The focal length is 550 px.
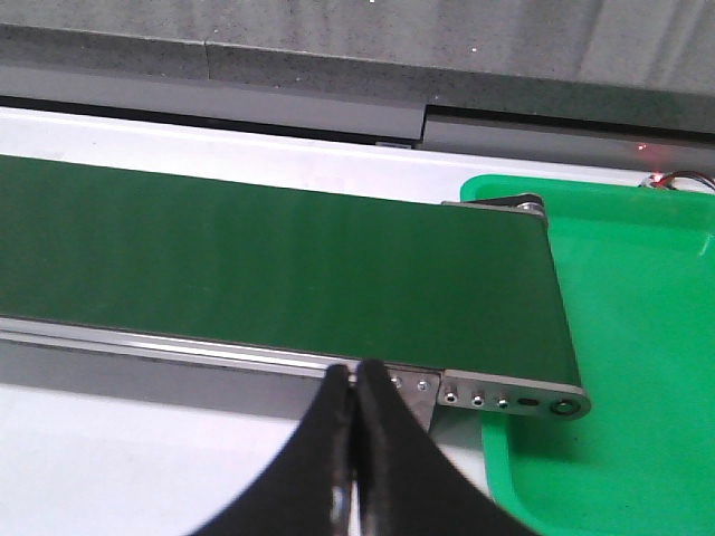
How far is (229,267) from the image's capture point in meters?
0.351

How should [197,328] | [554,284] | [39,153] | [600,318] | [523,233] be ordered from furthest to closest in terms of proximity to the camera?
[39,153], [600,318], [523,233], [554,284], [197,328]

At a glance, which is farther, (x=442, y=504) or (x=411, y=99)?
(x=411, y=99)

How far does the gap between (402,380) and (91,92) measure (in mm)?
480

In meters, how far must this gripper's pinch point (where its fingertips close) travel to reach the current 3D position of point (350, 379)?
0.016

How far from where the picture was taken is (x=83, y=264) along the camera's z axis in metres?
0.345

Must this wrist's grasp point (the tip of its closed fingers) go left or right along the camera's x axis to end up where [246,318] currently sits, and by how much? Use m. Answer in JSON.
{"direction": "left", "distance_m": 0.066}

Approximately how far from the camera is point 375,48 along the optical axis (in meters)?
0.548

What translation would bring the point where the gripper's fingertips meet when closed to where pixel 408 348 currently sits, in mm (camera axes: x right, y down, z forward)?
(28, 21, 195)

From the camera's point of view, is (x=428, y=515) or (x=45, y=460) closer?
(x=428, y=515)

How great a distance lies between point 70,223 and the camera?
0.372 metres

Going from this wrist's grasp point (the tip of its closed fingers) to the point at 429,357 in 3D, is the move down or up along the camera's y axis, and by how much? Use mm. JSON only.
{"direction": "down", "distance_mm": 26}

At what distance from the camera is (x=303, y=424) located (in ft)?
0.285

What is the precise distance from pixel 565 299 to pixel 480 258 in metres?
0.114

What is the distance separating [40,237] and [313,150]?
0.952ft

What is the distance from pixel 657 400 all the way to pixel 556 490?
0.353 ft

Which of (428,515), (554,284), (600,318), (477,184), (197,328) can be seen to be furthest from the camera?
(477,184)

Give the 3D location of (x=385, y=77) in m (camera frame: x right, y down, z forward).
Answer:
(0.031, -0.172, 0.536)

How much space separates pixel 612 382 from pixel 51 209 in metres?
0.405

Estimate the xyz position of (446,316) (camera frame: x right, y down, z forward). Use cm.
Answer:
(5.6, 3.7, 33.1)

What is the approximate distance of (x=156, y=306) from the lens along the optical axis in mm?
323

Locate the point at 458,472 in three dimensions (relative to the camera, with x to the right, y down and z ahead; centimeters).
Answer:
(1.4, 3.0, 7.5)

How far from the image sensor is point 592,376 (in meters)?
0.387

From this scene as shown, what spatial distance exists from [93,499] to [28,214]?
0.631 feet

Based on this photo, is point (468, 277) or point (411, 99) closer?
point (468, 277)

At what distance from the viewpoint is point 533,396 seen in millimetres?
298

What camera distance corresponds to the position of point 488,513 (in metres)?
0.065
